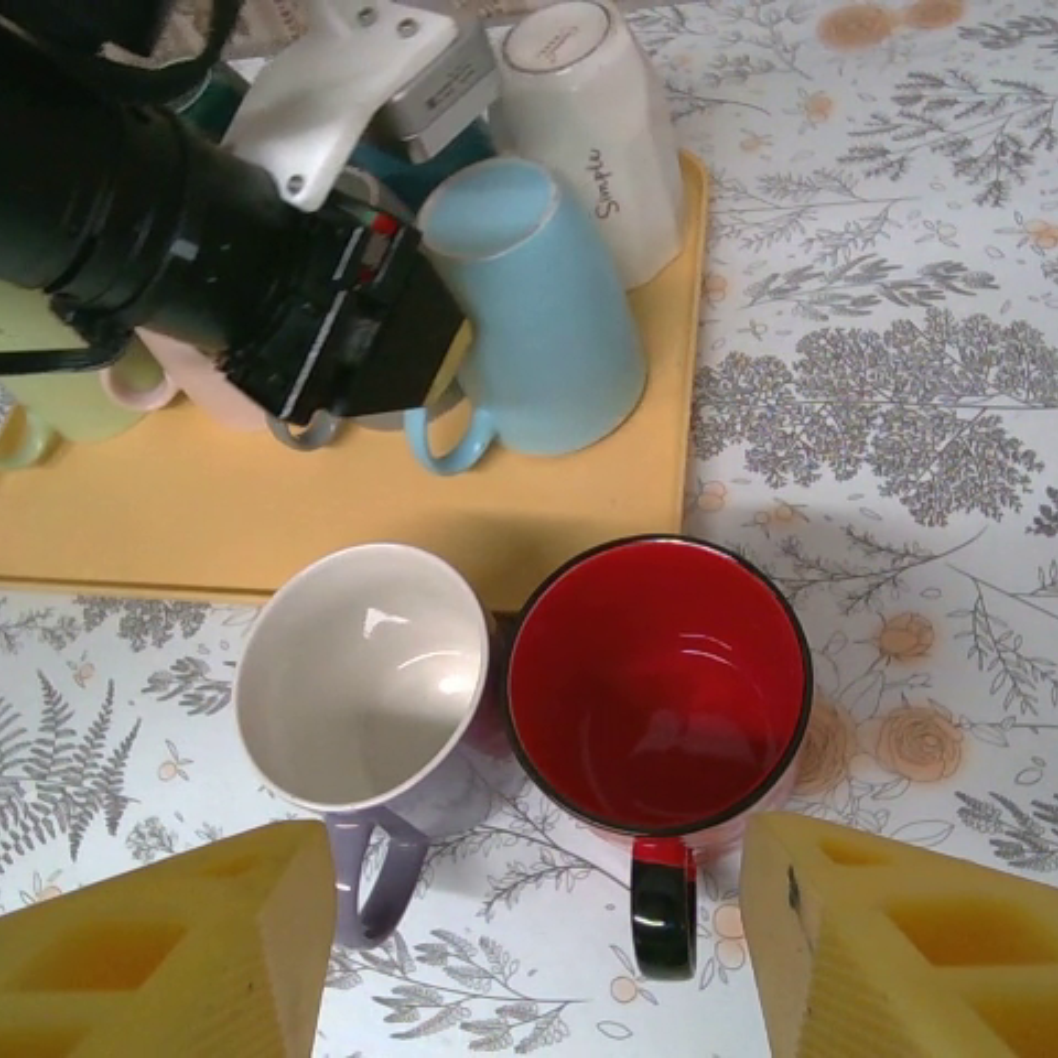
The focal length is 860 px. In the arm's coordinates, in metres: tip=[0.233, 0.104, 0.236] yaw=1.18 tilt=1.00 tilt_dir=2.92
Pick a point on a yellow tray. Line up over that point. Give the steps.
Yellow tray: pixel (146, 519)
Going straight down, the gripper lands at: (685, 959)
Gap right in the image ≈ -0.253 m
Gap up in the image ≈ 0.212 m
Image right, in the arm's axes = (cos(yaw), sin(yaw)) = (cos(1.18), sin(1.18)) = (0.381, 0.925)
Image up, in the arm's axes = (-sin(yaw), cos(yaw)) = (-0.925, 0.381)
Move = gap right × image right + gap up × image up = -0.253 × (0.381, 0.925) + 0.212 × (-0.925, 0.381) = (-0.292, -0.153) m
Goal = tip + move = (0.233, 0.104) + (-0.292, -0.153) = (-0.059, -0.049) m
Distance to move = √((-0.292)² + (-0.153)²) = 0.330 m
Lined up already (within 0.02 m)? 0.330 ≥ 0.02, so no
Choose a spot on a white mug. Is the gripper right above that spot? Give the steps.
White mug: pixel (589, 122)
Going straight down, the gripper lands at: (685, 959)
Gap right in the image ≈ -0.001 m
Gap up in the image ≈ 0.300 m
Image right, in the arm's axes = (cos(yaw), sin(yaw)) = (cos(1.18), sin(1.18)) = (0.381, 0.925)
Image up, in the arm's axes = (-sin(yaw), cos(yaw)) = (-0.925, 0.381)
Move = gap right × image right + gap up × image up = -0.001 × (0.381, 0.925) + 0.300 × (-0.925, 0.381) = (-0.278, 0.113) m
Goal = tip + move = (0.233, 0.104) + (-0.278, 0.113) = (-0.045, 0.217) m
Distance to move = √((-0.278)² + 0.113²) = 0.300 m
Lined up (within 0.02 m)? 0.300 ≥ 0.02, so no
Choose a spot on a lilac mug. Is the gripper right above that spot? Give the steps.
Lilac mug: pixel (366, 682)
Going straight down, the gripper lands at: (685, 959)
Gap right in the image ≈ -0.113 m
Gap up in the image ≈ 0.101 m
Image right, in the arm's axes = (cos(yaw), sin(yaw)) = (cos(1.18), sin(1.18)) = (0.381, 0.925)
Image up, in the arm's axes = (-sin(yaw), cos(yaw)) = (-0.925, 0.381)
Move = gap right × image right + gap up × image up = -0.113 × (0.381, 0.925) + 0.101 × (-0.925, 0.381) = (-0.136, -0.066) m
Goal = tip + move = (0.233, 0.104) + (-0.136, -0.066) = (0.097, 0.038) m
Distance to move = √((-0.136)² + (-0.066)²) = 0.151 m
Lined up (within 0.02 m)? 0.151 ≥ 0.02, so no
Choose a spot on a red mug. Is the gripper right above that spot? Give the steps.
Red mug: pixel (664, 682)
Going straight down, the gripper lands at: (685, 959)
Gap right in the image ≈ -0.004 m
Gap up in the image ≈ 0.098 m
Image right, in the arm's axes = (cos(yaw), sin(yaw)) = (cos(1.18), sin(1.18)) = (0.381, 0.925)
Image up, in the arm's axes = (-sin(yaw), cos(yaw)) = (-0.925, 0.381)
Move = gap right × image right + gap up × image up = -0.004 × (0.381, 0.925) + 0.098 × (-0.925, 0.381) = (-0.092, 0.034) m
Goal = tip + move = (0.233, 0.104) + (-0.092, 0.034) = (0.141, 0.138) m
Distance to move = √((-0.092)² + 0.034²) = 0.098 m
Lined up (within 0.02 m)? 0.098 ≥ 0.02, so no
